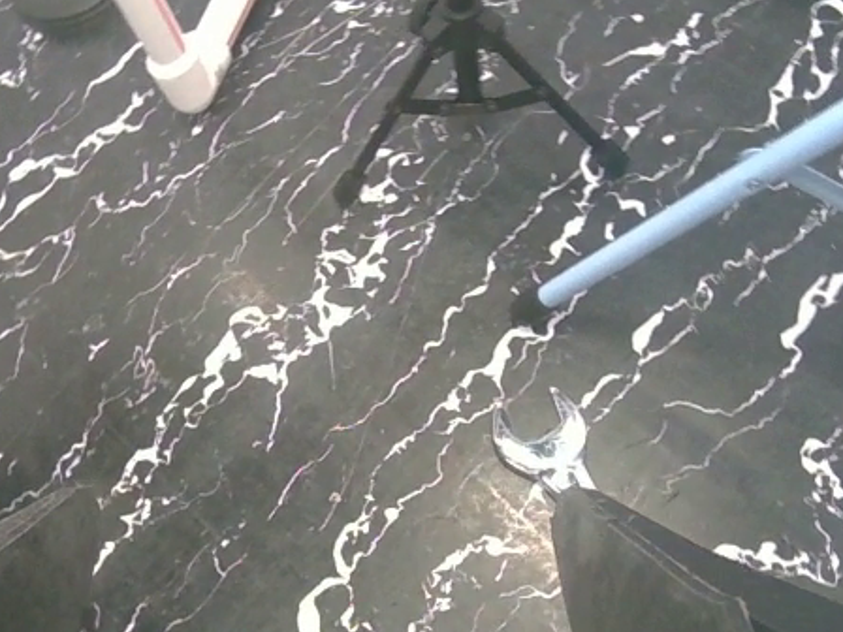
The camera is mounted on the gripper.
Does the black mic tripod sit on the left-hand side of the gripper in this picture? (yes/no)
no
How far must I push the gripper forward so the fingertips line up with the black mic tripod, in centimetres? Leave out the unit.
33.3
